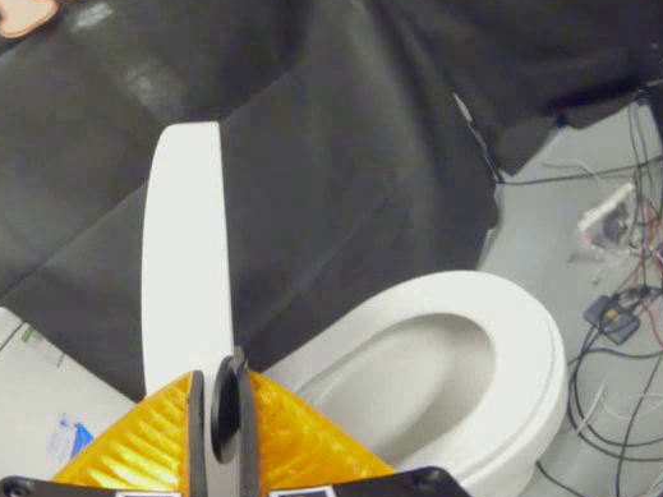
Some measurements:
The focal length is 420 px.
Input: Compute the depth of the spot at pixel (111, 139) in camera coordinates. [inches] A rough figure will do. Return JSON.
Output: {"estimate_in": 23}
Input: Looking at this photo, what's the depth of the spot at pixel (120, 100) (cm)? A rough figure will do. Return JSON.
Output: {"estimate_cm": 59}
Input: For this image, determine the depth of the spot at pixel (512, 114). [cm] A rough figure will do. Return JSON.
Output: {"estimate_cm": 104}
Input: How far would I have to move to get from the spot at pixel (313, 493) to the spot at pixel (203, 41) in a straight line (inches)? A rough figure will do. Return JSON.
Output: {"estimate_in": 32}
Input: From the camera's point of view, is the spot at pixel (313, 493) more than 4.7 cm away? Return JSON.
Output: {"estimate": true}
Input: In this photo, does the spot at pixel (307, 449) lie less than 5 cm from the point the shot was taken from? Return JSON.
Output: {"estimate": false}
